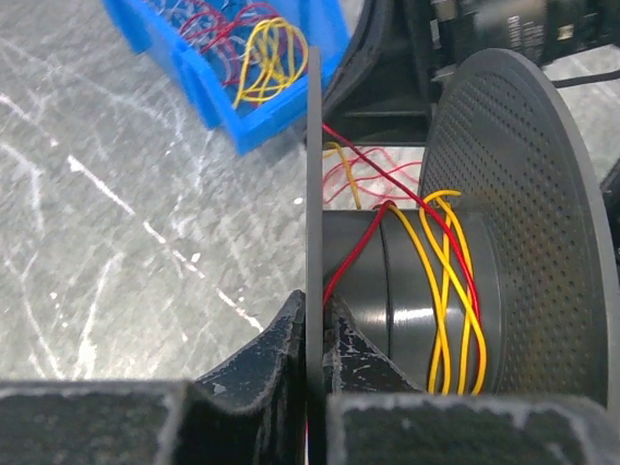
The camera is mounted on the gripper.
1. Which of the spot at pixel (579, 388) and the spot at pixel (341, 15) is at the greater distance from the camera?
the spot at pixel (341, 15)
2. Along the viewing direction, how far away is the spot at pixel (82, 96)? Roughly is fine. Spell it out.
fifty-two centimetres
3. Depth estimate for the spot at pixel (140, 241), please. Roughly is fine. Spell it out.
forty-six centimetres
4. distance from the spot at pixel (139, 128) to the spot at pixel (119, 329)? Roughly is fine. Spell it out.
twenty-one centimetres
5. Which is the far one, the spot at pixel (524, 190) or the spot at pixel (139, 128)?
the spot at pixel (139, 128)
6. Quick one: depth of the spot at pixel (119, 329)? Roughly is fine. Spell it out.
forty-two centimetres
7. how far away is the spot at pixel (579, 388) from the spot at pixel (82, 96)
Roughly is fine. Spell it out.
fifty-five centimetres
